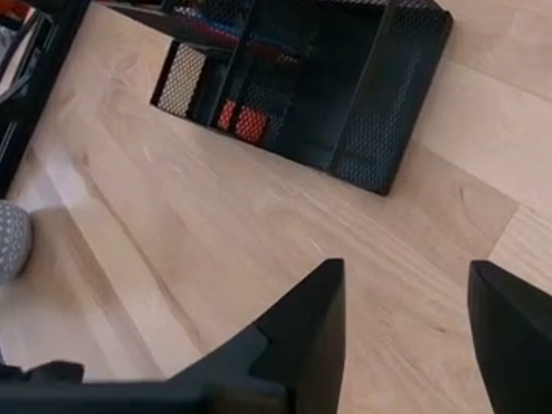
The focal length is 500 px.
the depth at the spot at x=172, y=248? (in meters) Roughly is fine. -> Roughly 0.41 meters.
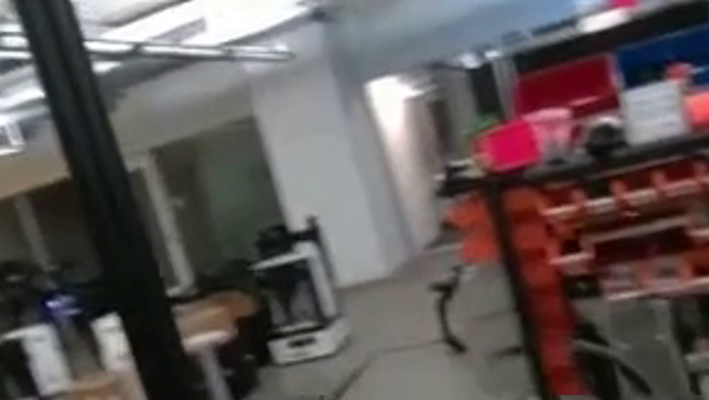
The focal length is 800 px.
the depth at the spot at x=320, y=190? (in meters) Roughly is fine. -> Roughly 6.10 meters.
